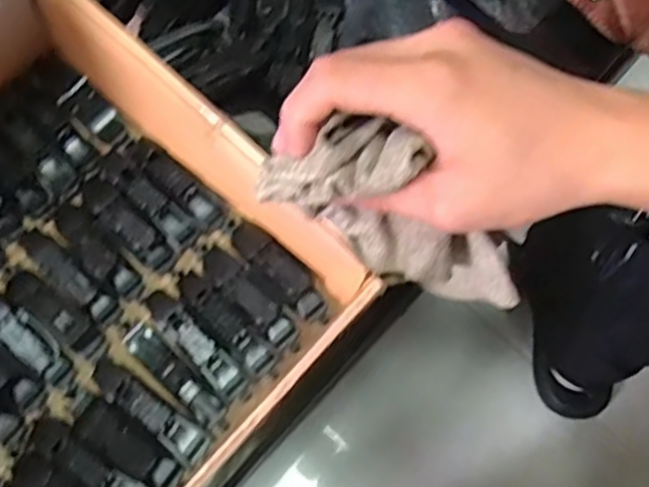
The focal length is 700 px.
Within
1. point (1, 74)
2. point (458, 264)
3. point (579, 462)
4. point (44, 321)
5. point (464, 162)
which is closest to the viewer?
point (464, 162)

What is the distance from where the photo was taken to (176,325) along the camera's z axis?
38.9 cm

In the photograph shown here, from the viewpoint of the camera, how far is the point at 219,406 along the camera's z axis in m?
0.391

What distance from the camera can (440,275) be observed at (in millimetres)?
324

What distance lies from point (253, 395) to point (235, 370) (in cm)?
1.9

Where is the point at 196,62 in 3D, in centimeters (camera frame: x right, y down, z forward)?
(-8.3, -11.8, 45.4)

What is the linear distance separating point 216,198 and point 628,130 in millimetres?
242

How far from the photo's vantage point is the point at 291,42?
0.460m

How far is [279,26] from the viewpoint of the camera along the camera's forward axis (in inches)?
18.21

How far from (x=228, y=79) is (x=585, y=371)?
0.518m

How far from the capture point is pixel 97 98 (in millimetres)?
451

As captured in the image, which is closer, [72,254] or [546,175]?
[546,175]

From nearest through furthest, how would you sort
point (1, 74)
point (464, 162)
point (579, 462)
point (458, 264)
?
point (464, 162) < point (458, 264) < point (1, 74) < point (579, 462)

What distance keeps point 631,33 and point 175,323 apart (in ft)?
1.151

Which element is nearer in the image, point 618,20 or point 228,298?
point 228,298

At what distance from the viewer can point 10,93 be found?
17.55 inches

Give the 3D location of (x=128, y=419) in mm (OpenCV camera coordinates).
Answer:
(-106, 95, 376)

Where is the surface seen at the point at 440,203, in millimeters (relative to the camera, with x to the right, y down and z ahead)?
(47, -16, 284)

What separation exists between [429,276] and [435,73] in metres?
0.101

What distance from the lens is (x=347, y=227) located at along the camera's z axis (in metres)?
0.331

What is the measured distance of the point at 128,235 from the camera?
0.411 metres

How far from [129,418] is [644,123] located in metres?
0.291

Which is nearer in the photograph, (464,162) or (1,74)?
(464,162)
